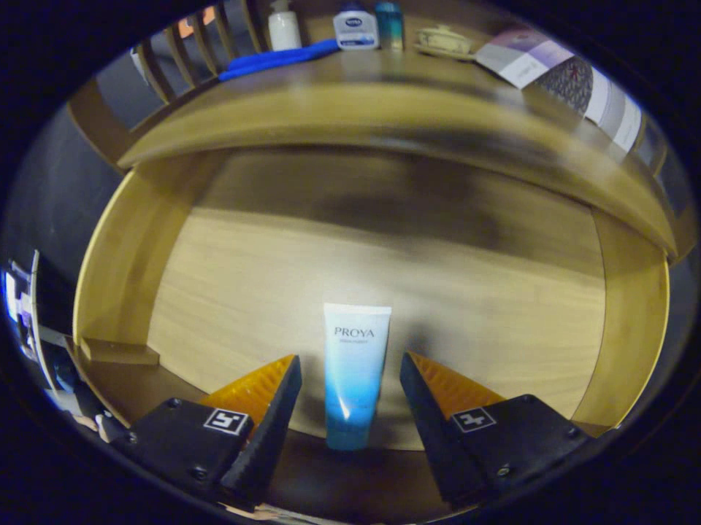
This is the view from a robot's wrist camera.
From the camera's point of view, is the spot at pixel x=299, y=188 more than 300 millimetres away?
no
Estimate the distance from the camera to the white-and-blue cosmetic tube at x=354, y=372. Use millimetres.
136
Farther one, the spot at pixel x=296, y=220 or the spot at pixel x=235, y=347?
spot at pixel x=296, y=220
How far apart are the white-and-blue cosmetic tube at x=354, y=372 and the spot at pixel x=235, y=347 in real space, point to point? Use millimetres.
103
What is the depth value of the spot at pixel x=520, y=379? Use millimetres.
135
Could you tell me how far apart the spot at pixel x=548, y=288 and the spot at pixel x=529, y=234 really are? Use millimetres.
65
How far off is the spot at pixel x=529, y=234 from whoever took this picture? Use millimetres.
182
